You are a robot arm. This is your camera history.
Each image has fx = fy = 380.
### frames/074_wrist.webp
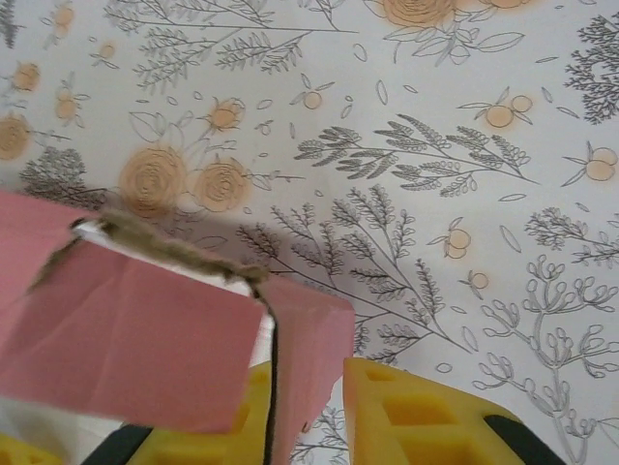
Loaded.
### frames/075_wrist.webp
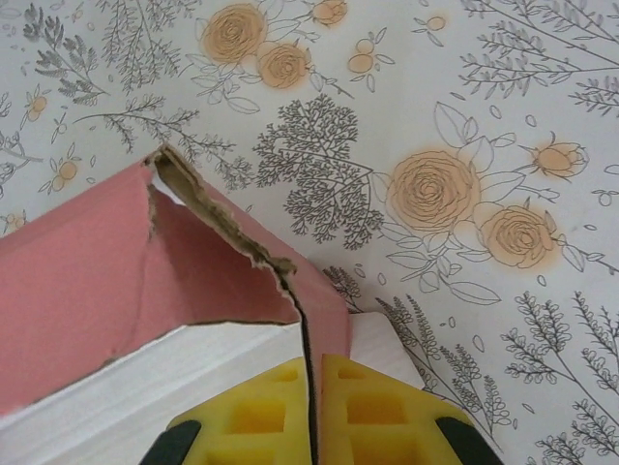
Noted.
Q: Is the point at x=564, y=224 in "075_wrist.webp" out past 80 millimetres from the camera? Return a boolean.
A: true
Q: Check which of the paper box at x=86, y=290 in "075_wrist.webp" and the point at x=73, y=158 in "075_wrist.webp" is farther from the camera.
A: It would be the point at x=73, y=158 in "075_wrist.webp".
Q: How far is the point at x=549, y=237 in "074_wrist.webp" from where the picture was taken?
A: 163 millimetres.
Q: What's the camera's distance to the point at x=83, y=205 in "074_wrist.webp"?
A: Roughly 214 millimetres from the viewpoint.
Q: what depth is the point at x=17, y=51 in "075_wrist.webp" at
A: The camera is 261 millimetres from the point at x=17, y=51 in "075_wrist.webp".
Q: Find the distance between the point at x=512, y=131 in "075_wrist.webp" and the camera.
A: Looks like 171 millimetres.
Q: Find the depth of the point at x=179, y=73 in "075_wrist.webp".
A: Roughly 223 millimetres from the viewpoint.
